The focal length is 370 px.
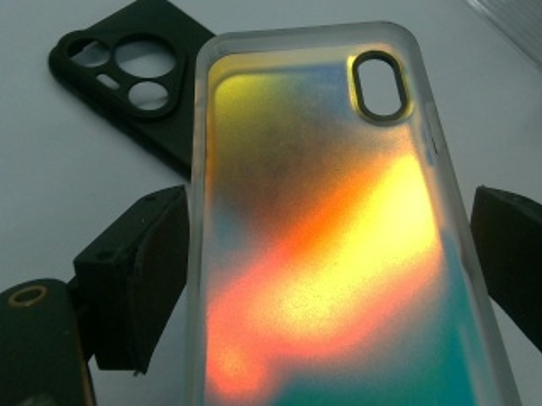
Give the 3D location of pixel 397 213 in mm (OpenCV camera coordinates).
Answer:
(31, 3, 88)

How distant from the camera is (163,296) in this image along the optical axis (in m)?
0.080

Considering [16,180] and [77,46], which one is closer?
[16,180]

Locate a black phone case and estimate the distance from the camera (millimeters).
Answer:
(131, 80), 177 millimeters

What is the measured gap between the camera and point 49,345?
0.178 feet

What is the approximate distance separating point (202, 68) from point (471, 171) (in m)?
0.181

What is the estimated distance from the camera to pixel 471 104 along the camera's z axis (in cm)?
24.5

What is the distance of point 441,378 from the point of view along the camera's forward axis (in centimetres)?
7.5

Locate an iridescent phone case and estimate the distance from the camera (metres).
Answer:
(326,246), 0.087 metres

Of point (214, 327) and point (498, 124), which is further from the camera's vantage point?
point (498, 124)

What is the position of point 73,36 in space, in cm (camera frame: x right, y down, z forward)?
(-9.4, -8.0, 18.0)

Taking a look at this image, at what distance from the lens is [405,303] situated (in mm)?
81

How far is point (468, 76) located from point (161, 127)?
0.712ft

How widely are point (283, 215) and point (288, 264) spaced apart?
0.012m

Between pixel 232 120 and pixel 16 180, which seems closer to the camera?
pixel 232 120

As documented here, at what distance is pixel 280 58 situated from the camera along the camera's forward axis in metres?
0.107

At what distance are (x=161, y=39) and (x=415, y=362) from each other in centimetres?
18.9

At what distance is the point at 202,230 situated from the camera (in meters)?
0.092

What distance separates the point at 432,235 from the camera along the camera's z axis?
0.085 m
